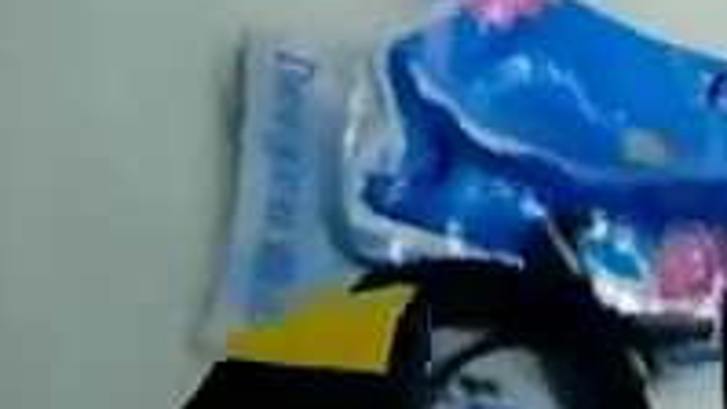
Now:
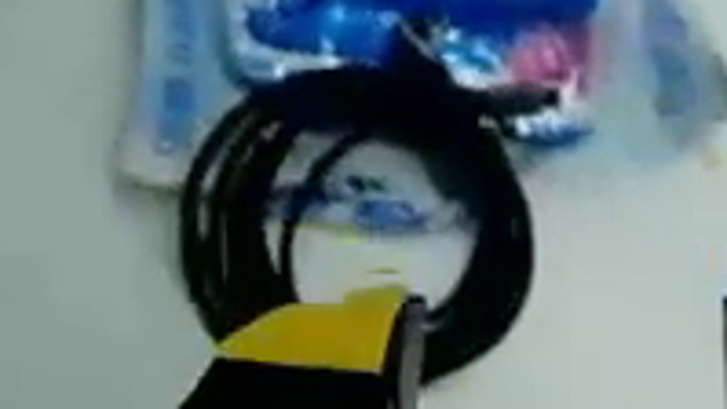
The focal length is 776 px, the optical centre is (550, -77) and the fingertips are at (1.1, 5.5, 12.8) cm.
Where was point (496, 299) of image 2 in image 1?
out of view
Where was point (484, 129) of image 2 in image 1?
[620, 351]
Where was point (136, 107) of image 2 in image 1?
[226, 271]
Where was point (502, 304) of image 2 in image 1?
out of view
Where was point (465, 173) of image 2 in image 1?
[588, 386]
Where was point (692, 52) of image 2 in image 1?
out of view
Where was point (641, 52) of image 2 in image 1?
out of view
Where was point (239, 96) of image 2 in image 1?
[349, 275]
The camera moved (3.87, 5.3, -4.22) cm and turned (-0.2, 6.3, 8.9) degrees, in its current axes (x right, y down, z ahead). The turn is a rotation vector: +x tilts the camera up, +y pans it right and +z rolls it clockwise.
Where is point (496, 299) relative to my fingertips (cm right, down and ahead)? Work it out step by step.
Same point in image 1: out of view, so can't triangulate
Depth ≈ 21.4 cm
Right of the camera ≈ -1.6 cm
Down from the camera ≈ 11.3 cm
From the fingertips = (right, down, depth) - fingertips = (-1.6, 11.3, 21.4) - (1.1, 5.5, 12.8) = (-2.7, 5.8, 8.6) cm
Is that point where the fingertips would close? no
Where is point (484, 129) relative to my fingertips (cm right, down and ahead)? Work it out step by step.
Same point in image 1: (620, 351)
Lens distortion: too large to triangulate
Depth ≈ 24.3 cm
Right of the camera ≈ -2.1 cm
Down from the camera ≈ 6.6 cm
From the fingertips = (right, down, depth) - fingertips = (-2.1, 6.6, 24.3) - (1.1, 5.5, 12.8) = (-3.2, 1.1, 11.5) cm
Is that point where the fingertips would close? no
